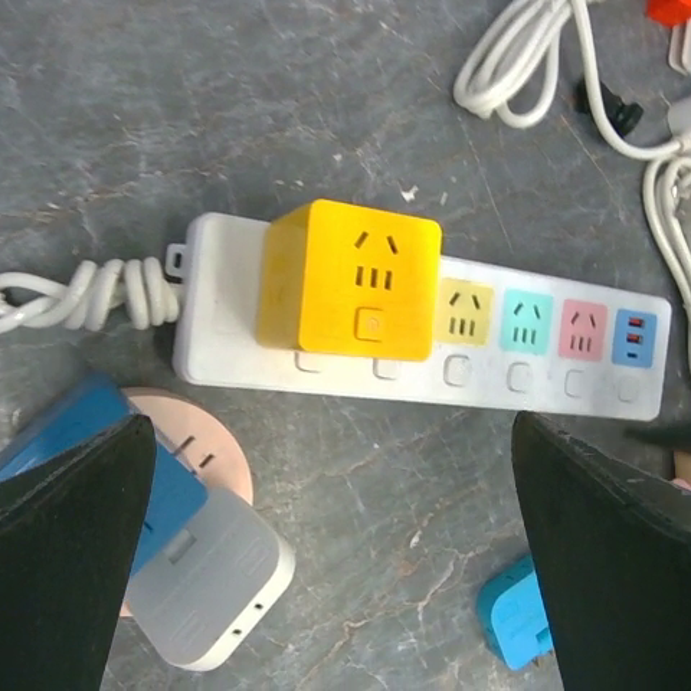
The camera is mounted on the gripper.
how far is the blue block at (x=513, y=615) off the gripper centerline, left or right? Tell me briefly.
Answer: Something like 4.3 inches to the right.
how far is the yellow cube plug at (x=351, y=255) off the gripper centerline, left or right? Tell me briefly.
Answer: Something like 0.3 inches to the right.
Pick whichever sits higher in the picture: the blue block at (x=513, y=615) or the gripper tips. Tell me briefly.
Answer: The gripper tips are higher in the picture.
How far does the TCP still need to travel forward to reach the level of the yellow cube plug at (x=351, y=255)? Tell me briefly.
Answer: The yellow cube plug at (x=351, y=255): 4.0 inches.
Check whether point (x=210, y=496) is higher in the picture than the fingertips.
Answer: No.
